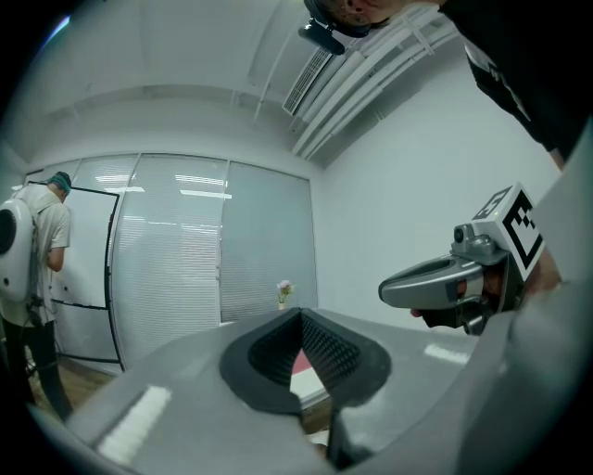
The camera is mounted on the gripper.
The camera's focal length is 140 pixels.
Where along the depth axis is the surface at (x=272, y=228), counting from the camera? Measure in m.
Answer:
Approximately 1.467 m
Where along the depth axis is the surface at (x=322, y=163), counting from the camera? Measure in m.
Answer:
Approximately 2.013 m
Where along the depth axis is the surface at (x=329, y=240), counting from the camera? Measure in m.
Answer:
Approximately 1.762 m
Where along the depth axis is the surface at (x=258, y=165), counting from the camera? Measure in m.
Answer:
Approximately 1.503 m
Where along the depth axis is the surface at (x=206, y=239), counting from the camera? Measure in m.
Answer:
Approximately 1.146 m
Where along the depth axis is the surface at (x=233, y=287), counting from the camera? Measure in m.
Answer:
Approximately 1.183 m
